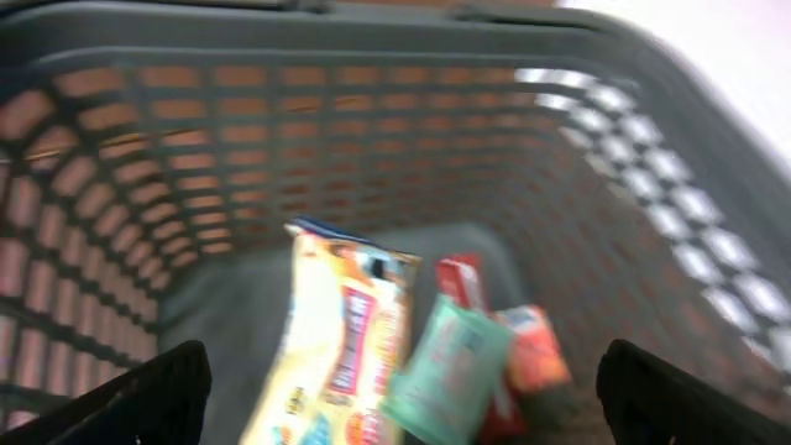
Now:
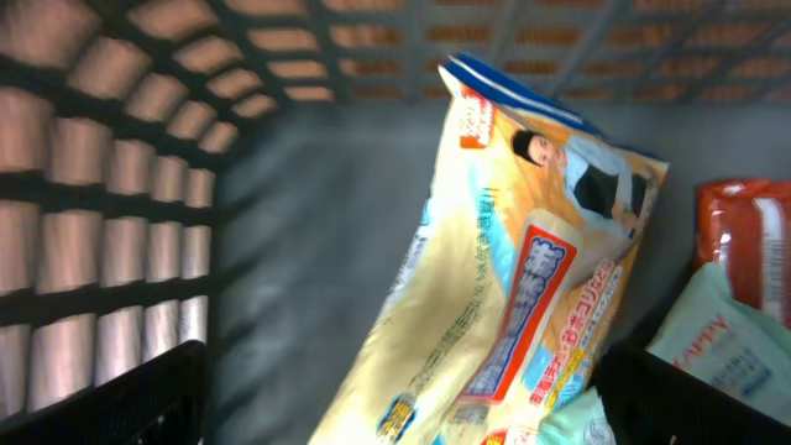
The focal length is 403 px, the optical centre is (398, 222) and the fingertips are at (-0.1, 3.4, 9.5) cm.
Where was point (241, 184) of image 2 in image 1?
[173, 309]
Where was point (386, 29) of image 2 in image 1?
[260, 208]
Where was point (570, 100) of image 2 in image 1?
[362, 232]
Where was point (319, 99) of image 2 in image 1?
[223, 250]
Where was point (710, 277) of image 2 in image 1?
[442, 300]
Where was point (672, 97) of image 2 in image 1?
[416, 224]
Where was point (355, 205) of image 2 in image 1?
[248, 309]
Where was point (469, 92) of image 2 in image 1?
[305, 231]
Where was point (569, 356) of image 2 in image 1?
[389, 360]
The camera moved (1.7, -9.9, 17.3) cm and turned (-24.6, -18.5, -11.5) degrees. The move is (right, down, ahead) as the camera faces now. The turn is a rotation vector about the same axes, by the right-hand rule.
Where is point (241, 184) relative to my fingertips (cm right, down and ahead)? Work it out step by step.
Match in image 1: (173, 309)
Lens distortion: small
Without the rotation = (173, 309) rotated by (24.6, 18.5, 11.5) degrees = (326, 103)
Shift in x = 326 - 241 = 85 px
Pixels from centre = 326 - 398 = -72 px
Depth = (focal length * move right - pixels from centre * move ahead) / shift = (403 * 1.7 - (-72) * 17.3) / 85 = (685.1 - (-1245.6)) / 85 = 1930.7 / 85 = 22.7 cm
Right of the camera = (x - centre x) * depth / focal length = (241 - 398) * 22.7 / 403 = -8.8 cm
Down from the camera = (y - centre y) * depth / focal length = (184 - 222) * 22.7 / 403 = -2.1 cm
Offset = (right, down, depth) - fingertips = (-8.8, -2.1, 22.7) - (-0.1, 3.4, 9.5) = (-8.7, -5.5, 13.2) cm
Between the fingers? no
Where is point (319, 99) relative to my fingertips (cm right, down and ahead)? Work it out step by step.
Match in image 1: (223, 250)
Lens distortion: small
Without the rotation = (223, 250) rotated by (24.6, 18.5, 11.5) degrees = (372, 52)
Shift in x = 372 - 319 = 53 px
Pixels from centre = 372 - 398 = -26 px
Depth = (focal length * move right - pixels from centre * move ahead) / shift = (403 * 1.7 - (-26) * 17.3) / 53 = (685.1 - (-449.8)) / 53 = 1134.9 / 53 = 21.4 cm
Right of the camera = (x - centre x) * depth / focal length = (319 - 398) * 21.4 / 403 = -4.2 cm
Down from the camera = (y - centre y) * depth / focal length = (99 - 222) * 21.4 / 403 = -6.5 cm
Offset = (right, down, depth) - fingertips = (-4.2, -6.5, 21.4) - (-0.1, 3.4, 9.5) = (-4.1, -9.9, 11.9) cm
Between the fingers? no
